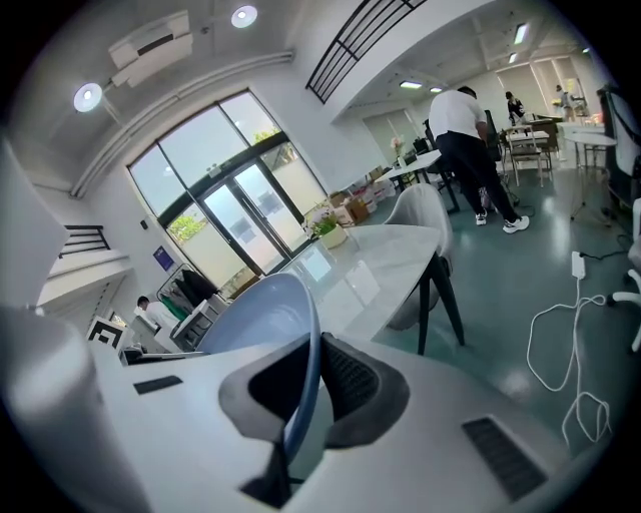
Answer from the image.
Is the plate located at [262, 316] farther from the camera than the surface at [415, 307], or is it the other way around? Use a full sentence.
Seen from the camera, of the plate located at [262, 316] and the surface at [415, 307] the further one is the surface at [415, 307].
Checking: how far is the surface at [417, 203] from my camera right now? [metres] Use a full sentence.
Looking through the camera, the surface at [417, 203] is about 0.610 metres away.
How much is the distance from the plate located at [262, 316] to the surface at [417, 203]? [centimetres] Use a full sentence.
The Euclidean distance from the plate located at [262, 316] to the surface at [417, 203] measures 75.2 centimetres.
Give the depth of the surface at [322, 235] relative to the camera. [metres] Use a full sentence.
The distance between the lens and the surface at [322, 235] is 0.719 metres.
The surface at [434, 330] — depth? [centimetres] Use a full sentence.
In camera coordinates, the surface at [434, 330] has a depth of 74.2 centimetres.
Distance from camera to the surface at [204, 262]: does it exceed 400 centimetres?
nope
